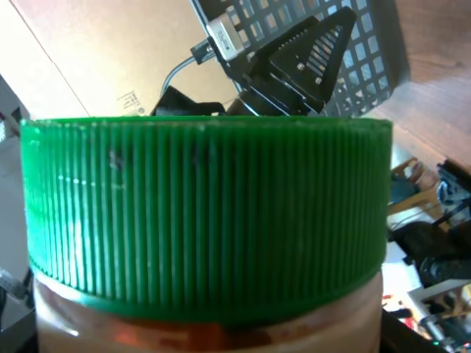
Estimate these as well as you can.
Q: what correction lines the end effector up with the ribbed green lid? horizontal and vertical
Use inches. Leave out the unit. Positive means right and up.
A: 0.0, 1.7
